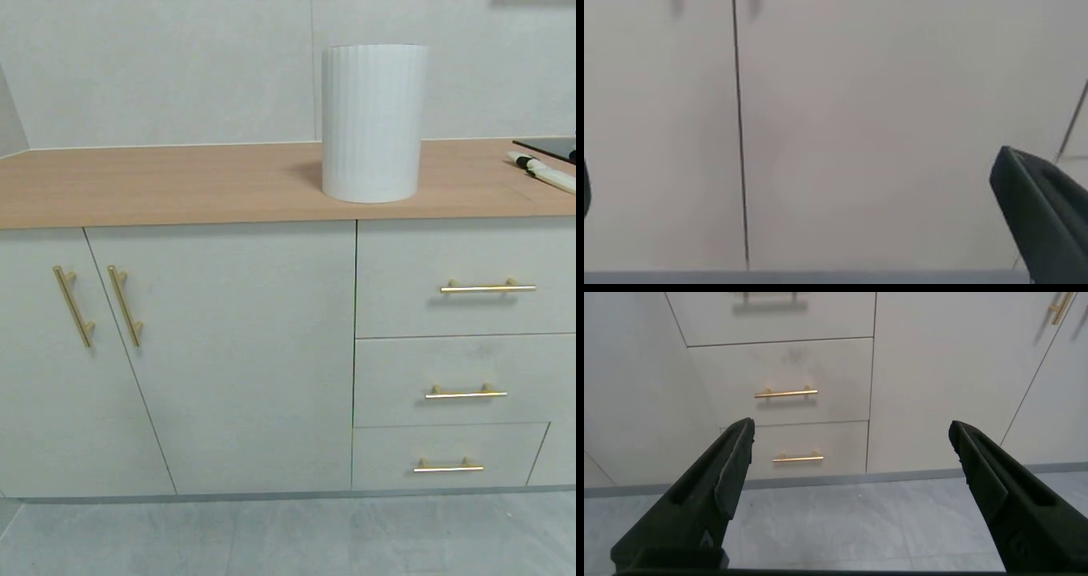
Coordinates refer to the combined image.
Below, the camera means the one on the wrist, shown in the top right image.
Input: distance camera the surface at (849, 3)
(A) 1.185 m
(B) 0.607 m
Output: B
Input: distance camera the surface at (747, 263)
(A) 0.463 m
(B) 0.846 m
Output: B
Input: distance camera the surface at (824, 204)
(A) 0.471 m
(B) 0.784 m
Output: B
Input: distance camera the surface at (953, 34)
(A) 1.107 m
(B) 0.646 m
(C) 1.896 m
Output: B
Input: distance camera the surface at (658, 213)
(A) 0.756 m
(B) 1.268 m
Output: A
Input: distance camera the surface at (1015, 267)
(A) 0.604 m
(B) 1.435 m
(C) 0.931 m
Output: C
